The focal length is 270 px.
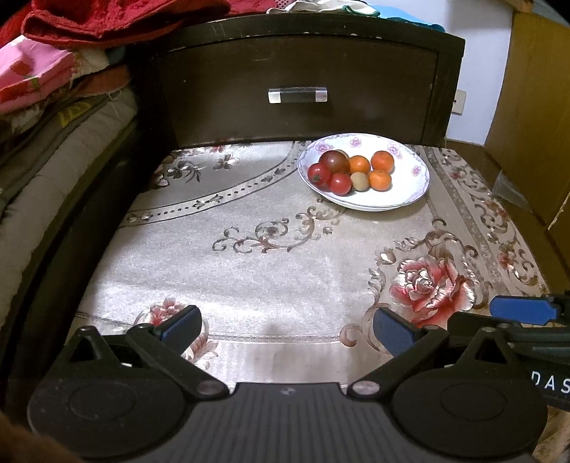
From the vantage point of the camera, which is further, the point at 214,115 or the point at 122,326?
the point at 214,115

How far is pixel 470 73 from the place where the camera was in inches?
22.33

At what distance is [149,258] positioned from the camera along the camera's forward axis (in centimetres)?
28.5

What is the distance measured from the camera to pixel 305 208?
13.06 inches

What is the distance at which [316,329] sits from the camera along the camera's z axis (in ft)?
0.74

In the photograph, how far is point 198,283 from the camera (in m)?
0.26

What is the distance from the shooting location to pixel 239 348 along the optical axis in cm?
21.7

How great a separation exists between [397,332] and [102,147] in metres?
0.42

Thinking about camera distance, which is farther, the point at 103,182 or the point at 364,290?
the point at 103,182

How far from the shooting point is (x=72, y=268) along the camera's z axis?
0.24 metres

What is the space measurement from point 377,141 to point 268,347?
0.34 m

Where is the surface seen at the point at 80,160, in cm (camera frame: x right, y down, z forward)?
(-27.3, -11.3, 25.7)

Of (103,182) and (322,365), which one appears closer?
(322,365)

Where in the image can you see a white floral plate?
(410,189)

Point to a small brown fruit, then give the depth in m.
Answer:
(360, 181), 0.323 m

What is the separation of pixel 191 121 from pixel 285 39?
21.0 centimetres

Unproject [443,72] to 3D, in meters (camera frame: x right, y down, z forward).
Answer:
(0.252, -0.280, 0.300)

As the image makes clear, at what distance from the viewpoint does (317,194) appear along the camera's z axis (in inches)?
13.65

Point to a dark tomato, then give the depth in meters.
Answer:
(334, 162), 0.323 meters

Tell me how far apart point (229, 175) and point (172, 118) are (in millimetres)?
162
